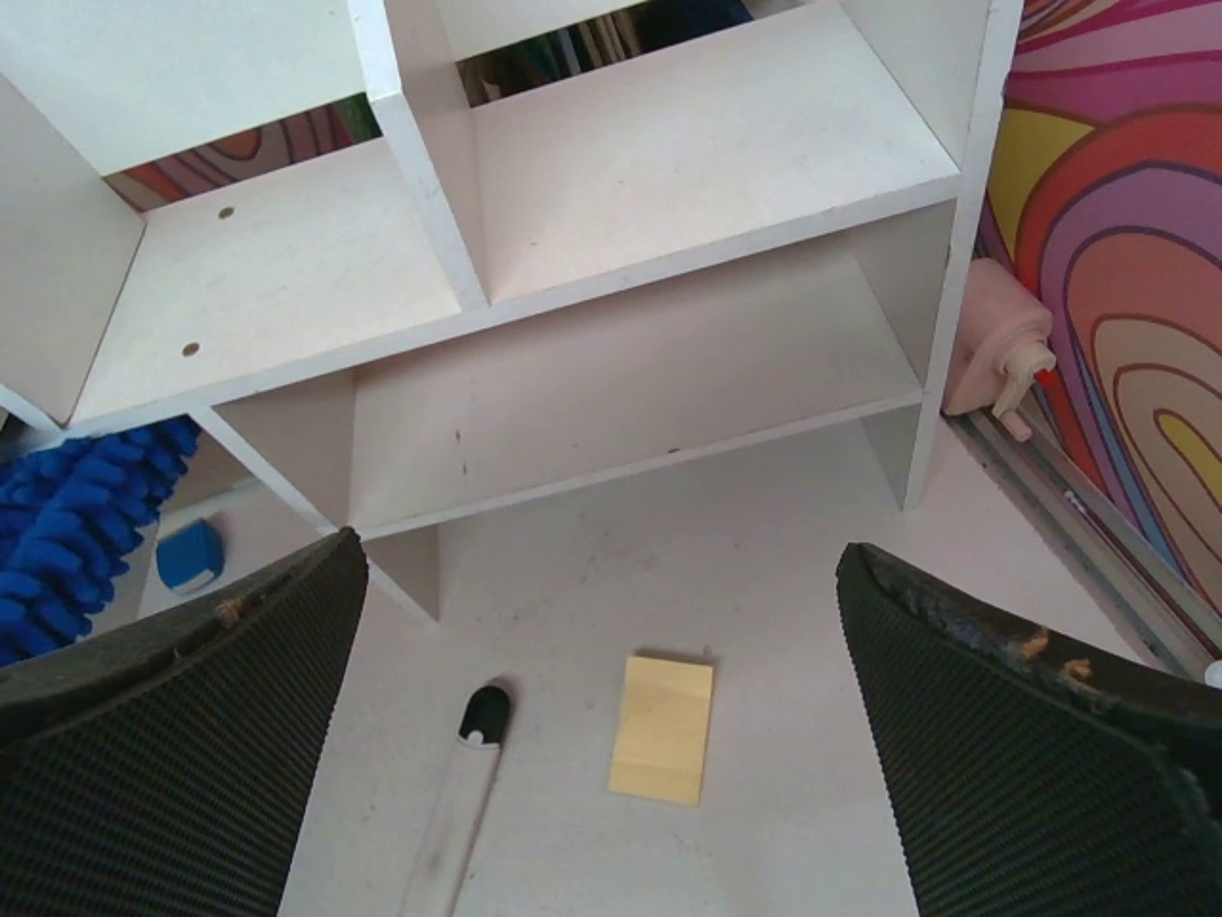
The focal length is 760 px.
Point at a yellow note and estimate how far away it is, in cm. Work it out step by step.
Location: (669, 696)
Opposite edges: (653, 797), (670, 662)
Span in pixels = √((670 - 653)² + (797 - 662)²) = 136 px
Physical span ≈ 7.4 cm
Depth = focal length · physical span / span in pixels = 760 · 7.4 / 136 = 41.4 cm
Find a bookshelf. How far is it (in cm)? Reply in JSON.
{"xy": [694, 249], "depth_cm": 28.5}
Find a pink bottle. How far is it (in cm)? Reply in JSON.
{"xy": [999, 358], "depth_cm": 46.3}
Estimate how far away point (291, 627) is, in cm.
11.5
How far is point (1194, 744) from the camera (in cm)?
6.0
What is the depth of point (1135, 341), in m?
0.407
